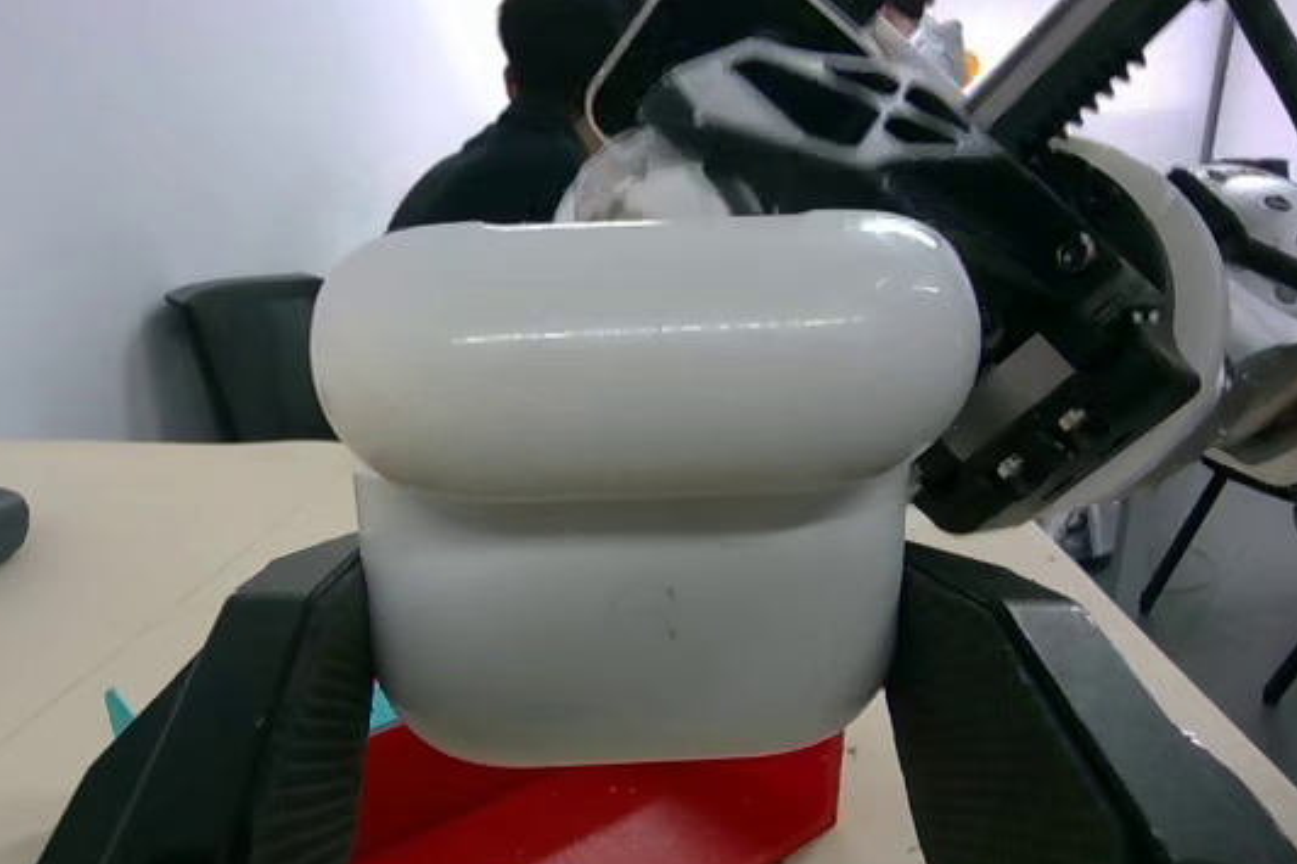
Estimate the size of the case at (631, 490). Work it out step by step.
Real span ~ 5.0 cm
Opposite edges: (356, 500), (908, 481)
Span in pixels = sqrt((908 - 356)**2 + (500 - 481)**2) = 552 px
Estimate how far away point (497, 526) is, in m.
0.083
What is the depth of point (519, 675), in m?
0.085
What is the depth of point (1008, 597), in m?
0.078
